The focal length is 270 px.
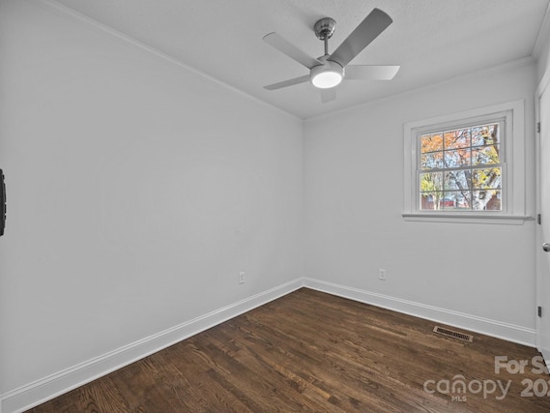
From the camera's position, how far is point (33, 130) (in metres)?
1.75

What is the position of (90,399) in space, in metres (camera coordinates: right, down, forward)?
(-1.18, 1.24, 1.79)

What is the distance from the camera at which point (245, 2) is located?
5.72ft

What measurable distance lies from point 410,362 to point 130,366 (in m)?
2.16

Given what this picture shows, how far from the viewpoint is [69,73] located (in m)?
1.89

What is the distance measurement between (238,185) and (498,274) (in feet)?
8.86

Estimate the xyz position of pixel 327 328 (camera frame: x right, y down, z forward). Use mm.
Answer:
(521, 1209, 2667)

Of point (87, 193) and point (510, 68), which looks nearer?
point (87, 193)

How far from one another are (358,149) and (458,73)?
4.07ft

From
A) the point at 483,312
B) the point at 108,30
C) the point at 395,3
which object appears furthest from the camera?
the point at 483,312

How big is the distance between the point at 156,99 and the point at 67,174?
92 centimetres

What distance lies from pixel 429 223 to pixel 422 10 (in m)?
1.96

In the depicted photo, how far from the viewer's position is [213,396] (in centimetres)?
180

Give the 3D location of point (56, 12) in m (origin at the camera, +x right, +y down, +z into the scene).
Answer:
(-1.42, -1.27, 1.82)

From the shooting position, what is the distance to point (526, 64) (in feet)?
7.47

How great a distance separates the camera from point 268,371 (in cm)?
202

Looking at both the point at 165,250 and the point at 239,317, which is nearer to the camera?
the point at 165,250

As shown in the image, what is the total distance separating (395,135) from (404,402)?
8.34 ft

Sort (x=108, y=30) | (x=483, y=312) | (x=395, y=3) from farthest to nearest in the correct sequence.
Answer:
(x=483, y=312)
(x=108, y=30)
(x=395, y=3)

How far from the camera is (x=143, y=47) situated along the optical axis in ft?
7.34

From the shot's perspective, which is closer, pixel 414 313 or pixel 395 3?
pixel 395 3

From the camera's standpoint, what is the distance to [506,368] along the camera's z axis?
1.96 metres

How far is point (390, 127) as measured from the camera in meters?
3.10
